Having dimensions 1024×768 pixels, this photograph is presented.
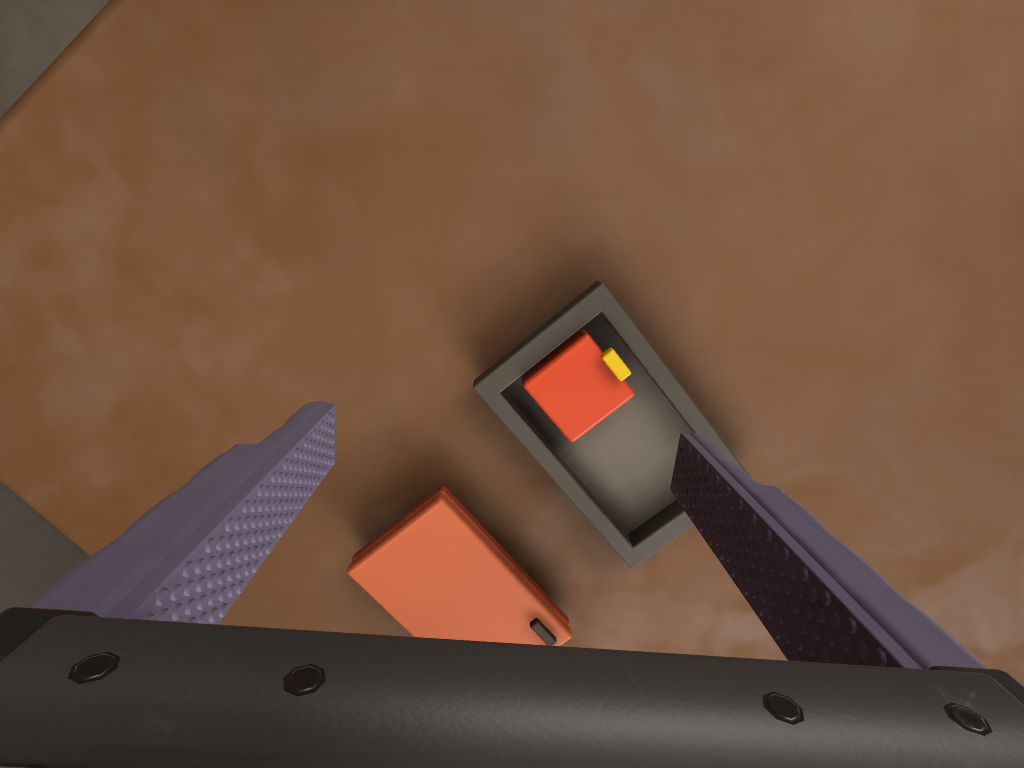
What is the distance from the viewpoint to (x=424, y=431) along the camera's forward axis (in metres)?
0.263

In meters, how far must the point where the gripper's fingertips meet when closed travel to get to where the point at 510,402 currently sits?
0.042

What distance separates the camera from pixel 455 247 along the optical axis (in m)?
0.241

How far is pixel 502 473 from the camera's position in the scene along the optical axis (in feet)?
0.886

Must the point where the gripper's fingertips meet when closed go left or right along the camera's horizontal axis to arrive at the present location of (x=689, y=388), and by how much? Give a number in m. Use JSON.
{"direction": "right", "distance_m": 0.087}

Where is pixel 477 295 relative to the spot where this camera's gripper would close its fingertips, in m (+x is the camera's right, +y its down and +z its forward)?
(-0.014, -0.064, 0.040)

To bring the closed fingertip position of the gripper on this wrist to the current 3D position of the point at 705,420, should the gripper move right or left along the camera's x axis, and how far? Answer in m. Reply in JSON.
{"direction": "right", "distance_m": 0.089}

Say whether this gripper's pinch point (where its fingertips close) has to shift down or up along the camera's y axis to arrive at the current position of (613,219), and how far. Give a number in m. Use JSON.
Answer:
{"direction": "up", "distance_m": 0.096}

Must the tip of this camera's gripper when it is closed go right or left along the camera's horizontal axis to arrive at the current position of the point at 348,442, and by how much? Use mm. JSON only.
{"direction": "left", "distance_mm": 77}

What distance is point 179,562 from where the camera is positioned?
0.102 meters

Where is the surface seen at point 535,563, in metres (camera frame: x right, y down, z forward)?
(0.012, 0.093, 0.284)

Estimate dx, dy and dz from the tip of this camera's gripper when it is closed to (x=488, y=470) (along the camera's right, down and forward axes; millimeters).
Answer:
(-10, 19, 62)

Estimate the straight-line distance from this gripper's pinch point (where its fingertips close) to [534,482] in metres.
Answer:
0.071

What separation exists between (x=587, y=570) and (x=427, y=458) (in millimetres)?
103

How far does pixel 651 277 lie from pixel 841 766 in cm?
20.9

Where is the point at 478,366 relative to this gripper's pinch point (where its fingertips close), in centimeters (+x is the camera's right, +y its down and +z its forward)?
(-1.4, -3.2, 4.9)

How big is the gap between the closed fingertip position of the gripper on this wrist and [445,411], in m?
0.063

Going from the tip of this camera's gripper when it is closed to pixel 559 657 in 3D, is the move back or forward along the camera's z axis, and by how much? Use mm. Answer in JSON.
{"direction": "back", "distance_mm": 135}

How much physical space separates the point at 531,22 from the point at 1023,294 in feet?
0.835

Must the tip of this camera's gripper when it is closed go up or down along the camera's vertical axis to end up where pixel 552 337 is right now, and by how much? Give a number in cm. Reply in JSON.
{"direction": "up", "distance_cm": 4.4}
